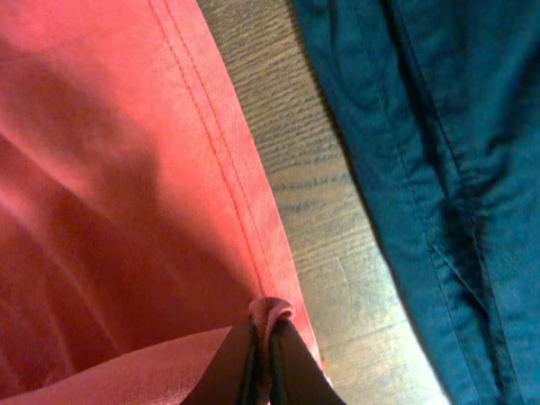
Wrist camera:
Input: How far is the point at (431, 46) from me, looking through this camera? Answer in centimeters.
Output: That's 14.5 cm.
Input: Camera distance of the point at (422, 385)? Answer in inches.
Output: About 7.6 in from the camera.
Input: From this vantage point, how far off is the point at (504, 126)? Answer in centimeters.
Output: Estimated at 14.6 cm.
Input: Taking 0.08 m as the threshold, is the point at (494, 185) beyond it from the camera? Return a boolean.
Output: true
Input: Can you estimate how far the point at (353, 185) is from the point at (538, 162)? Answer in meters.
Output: Around 0.073 m.
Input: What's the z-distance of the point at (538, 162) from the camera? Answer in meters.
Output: It's about 0.148 m away.
